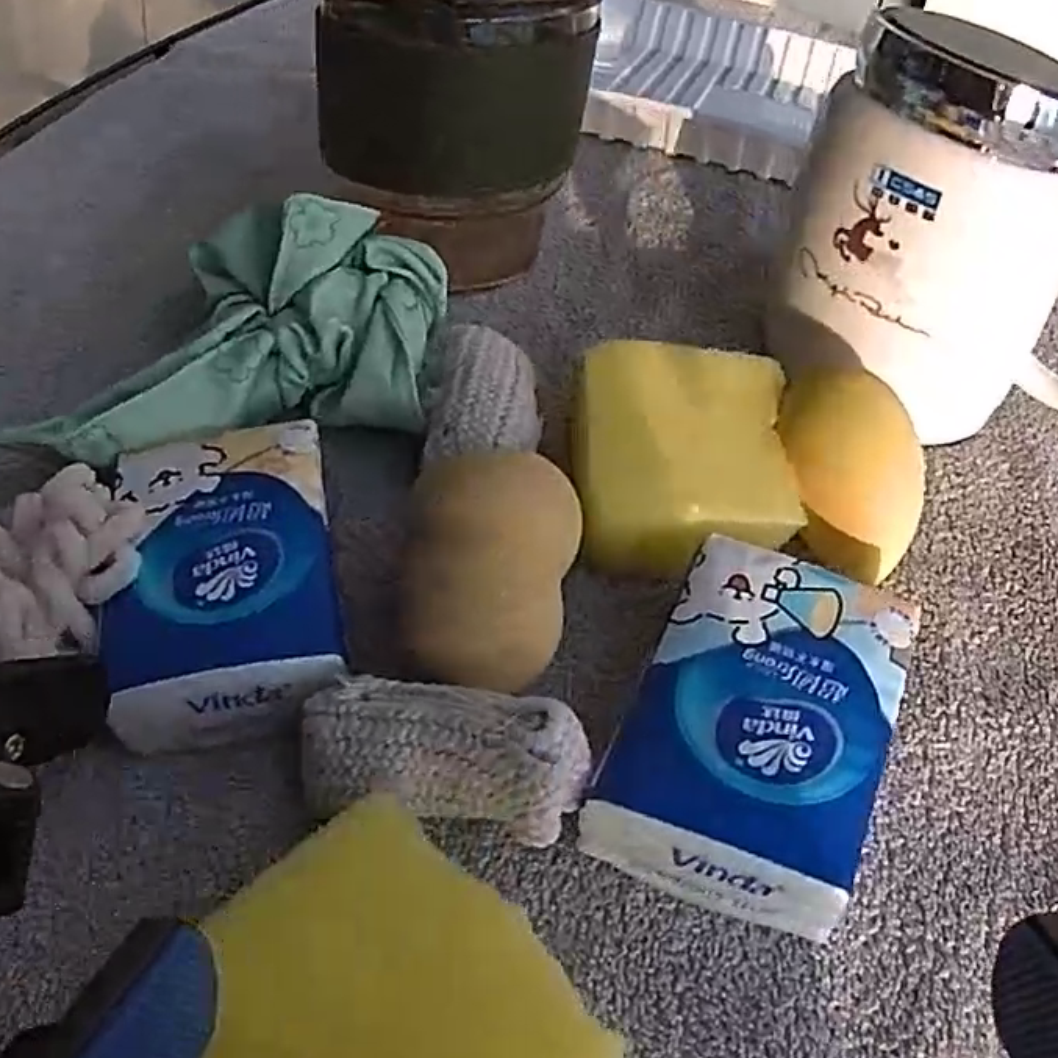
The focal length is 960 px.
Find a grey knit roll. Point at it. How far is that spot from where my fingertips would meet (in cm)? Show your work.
Where the fingertips would meet: at (610, 915), depth ≈ 12.9 cm
Grey knit roll: at (463, 754), depth ≈ 17.4 cm
Forward = object depth - fingertip depth = 17.4 - 12.9 = 4.5 cm
Right of the fingertips ≈ -2.6 cm
Down from the fingertips ≈ -1.8 cm
Distance = √(forward² + right² + down²) = √(4.5² + (-2.6)² + (-1.8)²) = 5.5 cm
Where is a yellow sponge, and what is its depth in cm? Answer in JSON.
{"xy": [403, 1050], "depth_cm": 13.6}
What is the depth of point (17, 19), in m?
0.82
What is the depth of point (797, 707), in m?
0.19
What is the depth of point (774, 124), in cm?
44.0
